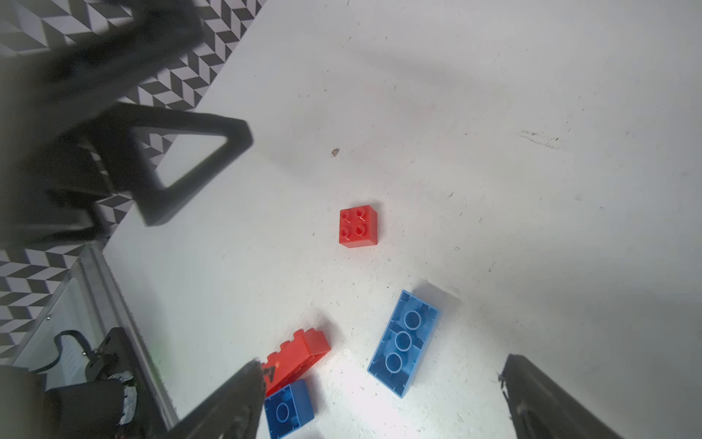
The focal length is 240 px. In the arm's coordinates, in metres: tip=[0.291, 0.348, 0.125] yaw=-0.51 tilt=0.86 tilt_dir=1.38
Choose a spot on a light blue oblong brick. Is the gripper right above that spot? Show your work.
Light blue oblong brick: pixel (404, 342)
Spot straight below the gripper: (420, 348)
Offset right in the image: about -0.011 m
Offset up in the image: about 0.003 m
Image right, in the arm's axes = (cos(yaw), sin(yaw)) = (cos(-0.51), sin(-0.51)) = (0.873, -0.488)
Image up, in the arm's axes = (-sin(yaw), cos(yaw)) = (0.488, 0.873)
Move = offset right * image right + offset up * image up = -0.011 * (0.873, -0.488) + 0.003 * (0.488, 0.873) = (-0.008, 0.008) m
New position = tip + move = (0.291, 0.348) + (-0.008, 0.008) = (0.283, 0.356) m
Length of the move = sqrt((-0.008)^2 + 0.008^2) = 0.011 m
Lined up (within 0.02 m)? 0.011 < 0.02, so yes
